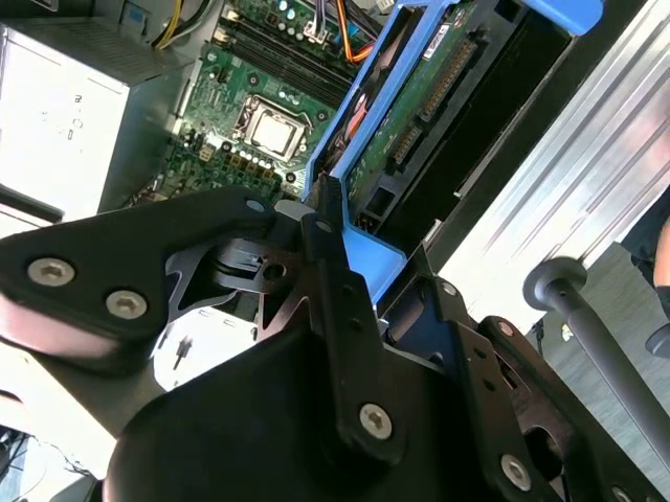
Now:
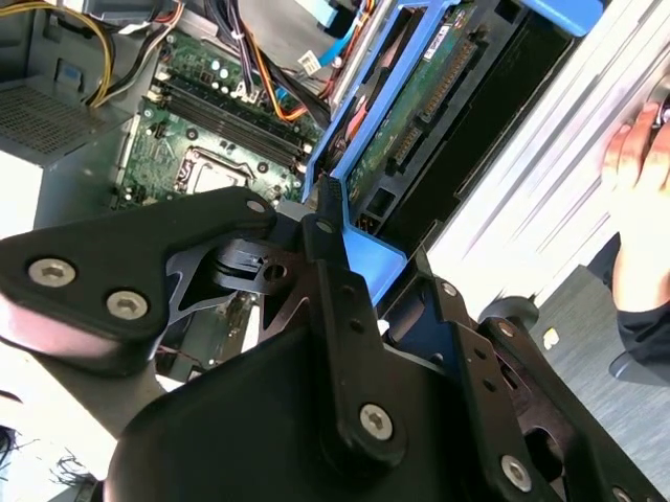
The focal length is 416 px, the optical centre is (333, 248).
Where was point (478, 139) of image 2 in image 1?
moved
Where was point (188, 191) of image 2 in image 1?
[246, 141]
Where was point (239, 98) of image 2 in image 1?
[305, 39]
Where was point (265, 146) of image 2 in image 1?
[326, 92]
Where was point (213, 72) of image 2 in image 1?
[279, 13]
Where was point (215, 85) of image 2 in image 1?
[281, 26]
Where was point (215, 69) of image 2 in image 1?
[282, 10]
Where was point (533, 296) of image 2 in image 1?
[582, 257]
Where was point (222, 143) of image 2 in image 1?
[284, 89]
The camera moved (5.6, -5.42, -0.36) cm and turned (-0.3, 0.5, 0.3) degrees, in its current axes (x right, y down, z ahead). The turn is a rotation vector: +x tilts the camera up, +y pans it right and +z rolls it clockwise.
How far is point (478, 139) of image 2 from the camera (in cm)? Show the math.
In image 1: it moved, so can't triangulate
Estimated depth ≈ 12.5 cm
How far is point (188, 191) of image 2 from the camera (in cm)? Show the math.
In image 1: (246, 141)
Lens distortion: small
Corrected for the turn = (246, 141) rotated by (0.3, -0.5, -0.3) degrees = (242, 139)
Disparity in x = 242 - 188 = 54 px
Pixels from centre = 242 - 333 = -91 px
Depth = (focal length × move right - pixels from centre × move ahead) / disparity = (416 × 5.6 - (-91) × (-0.36)) / 54 = (2329.6 - 32.76) / 54 = 2296.84 / 54 = 42.5 cm
